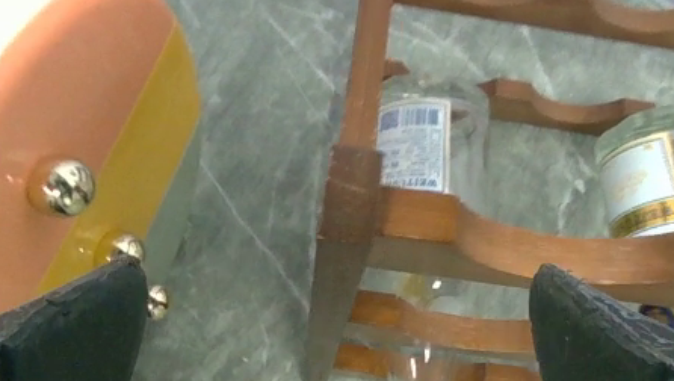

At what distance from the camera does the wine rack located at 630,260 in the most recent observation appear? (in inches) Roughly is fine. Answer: 8 inches
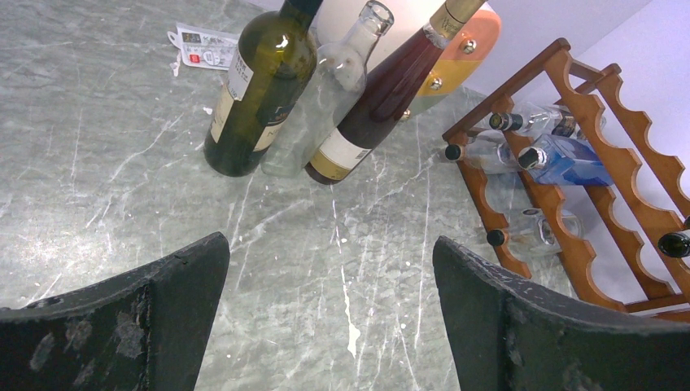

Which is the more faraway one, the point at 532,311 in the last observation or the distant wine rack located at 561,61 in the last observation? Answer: The distant wine rack located at 561,61 in the last observation
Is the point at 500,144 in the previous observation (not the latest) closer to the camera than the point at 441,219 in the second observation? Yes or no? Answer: Yes
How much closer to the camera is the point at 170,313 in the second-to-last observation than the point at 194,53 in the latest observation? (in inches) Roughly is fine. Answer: 3 inches
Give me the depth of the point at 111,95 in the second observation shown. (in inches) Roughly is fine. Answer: 17 inches
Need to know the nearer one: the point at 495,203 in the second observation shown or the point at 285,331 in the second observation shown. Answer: The point at 285,331 in the second observation shown
